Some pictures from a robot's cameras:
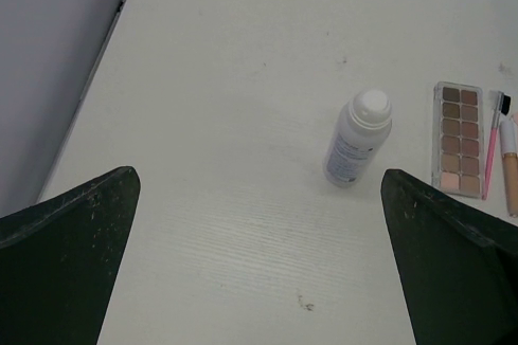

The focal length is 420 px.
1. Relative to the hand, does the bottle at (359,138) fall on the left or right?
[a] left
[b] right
b
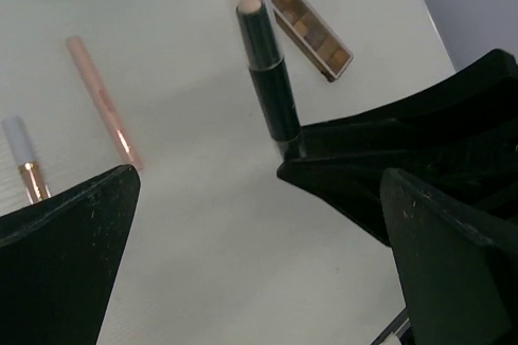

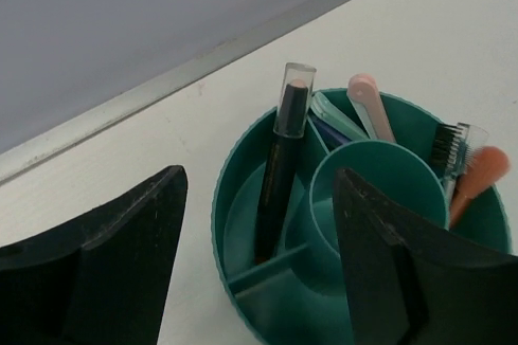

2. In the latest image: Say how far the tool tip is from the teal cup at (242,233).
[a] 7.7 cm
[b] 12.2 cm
b
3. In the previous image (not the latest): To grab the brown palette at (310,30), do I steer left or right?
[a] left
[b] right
b
